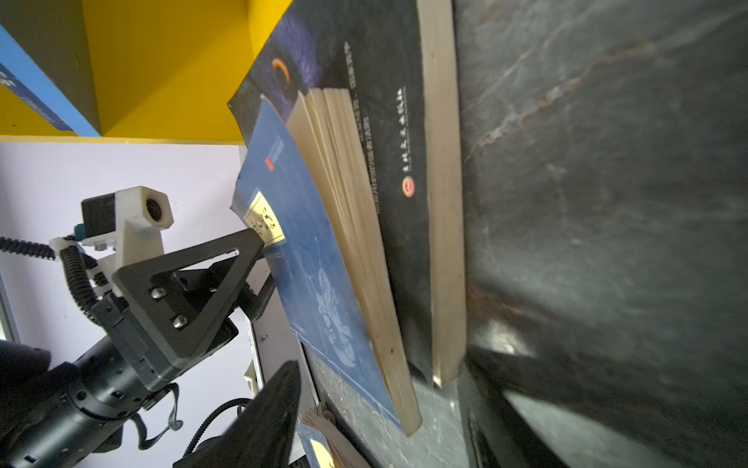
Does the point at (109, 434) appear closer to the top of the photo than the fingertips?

No.

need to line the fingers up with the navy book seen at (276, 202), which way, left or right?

Left.

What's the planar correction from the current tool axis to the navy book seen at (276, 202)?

Left by 0.048 m, up by 0.039 m.

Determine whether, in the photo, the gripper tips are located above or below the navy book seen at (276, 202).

Below.

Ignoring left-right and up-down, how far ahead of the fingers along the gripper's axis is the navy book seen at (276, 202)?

0.059 m.

